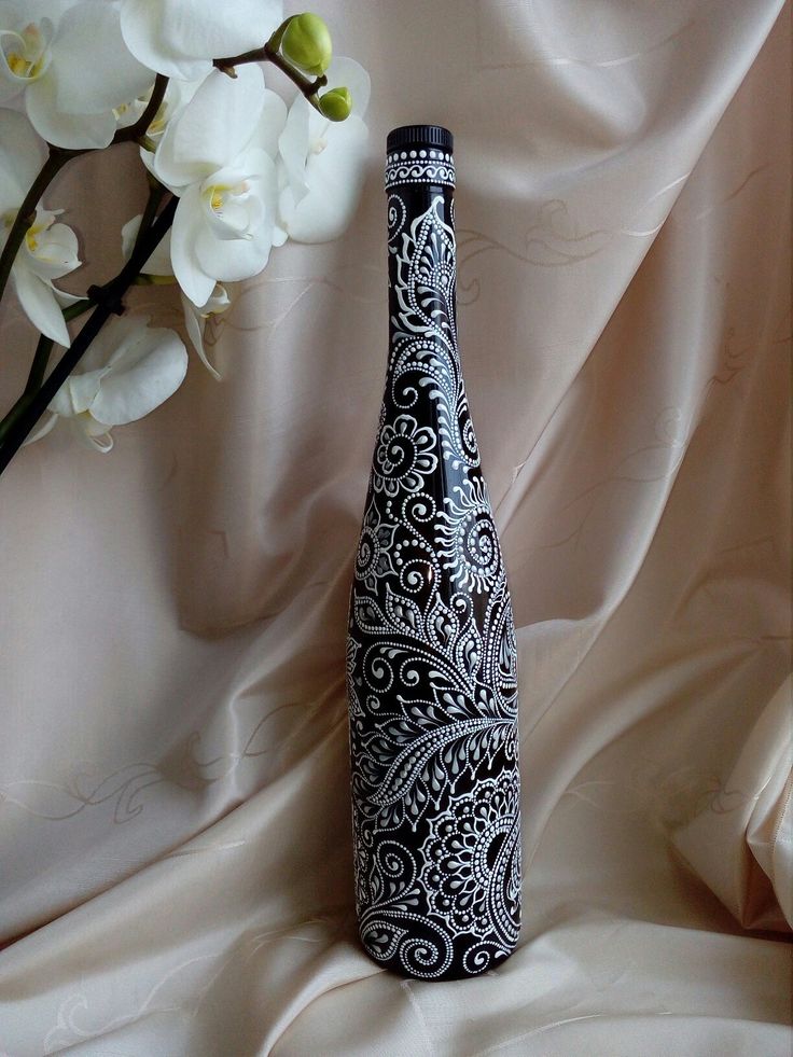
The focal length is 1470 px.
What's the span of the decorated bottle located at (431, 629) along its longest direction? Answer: 33.7 centimeters
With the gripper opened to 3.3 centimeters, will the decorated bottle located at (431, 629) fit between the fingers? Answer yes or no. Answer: no
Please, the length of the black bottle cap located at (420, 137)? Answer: 2.6 centimeters
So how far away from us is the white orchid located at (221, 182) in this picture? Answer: 50.3 centimeters
